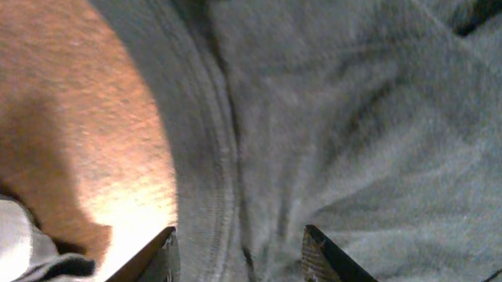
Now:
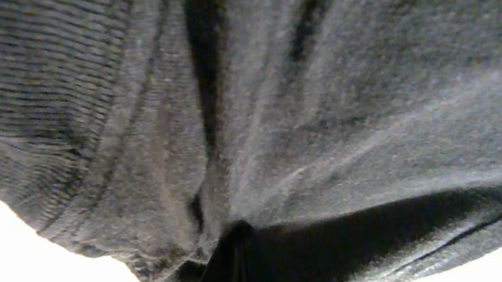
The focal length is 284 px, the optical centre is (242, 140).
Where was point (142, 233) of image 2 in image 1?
out of view
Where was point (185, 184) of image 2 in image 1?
out of view
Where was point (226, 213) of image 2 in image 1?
out of view
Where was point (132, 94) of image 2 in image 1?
out of view
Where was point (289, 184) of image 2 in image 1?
out of view
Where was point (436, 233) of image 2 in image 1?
out of view
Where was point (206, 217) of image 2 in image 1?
out of view
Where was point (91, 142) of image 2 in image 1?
out of view
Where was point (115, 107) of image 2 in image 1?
out of view
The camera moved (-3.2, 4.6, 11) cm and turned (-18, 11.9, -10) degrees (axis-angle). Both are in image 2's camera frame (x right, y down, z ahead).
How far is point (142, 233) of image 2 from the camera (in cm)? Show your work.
In image 1: out of view, so can't triangulate
Depth by eye ≈ 9.3 cm
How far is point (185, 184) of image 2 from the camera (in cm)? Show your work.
In image 1: out of view, so can't triangulate
Depth by eye ≈ 8.5 cm
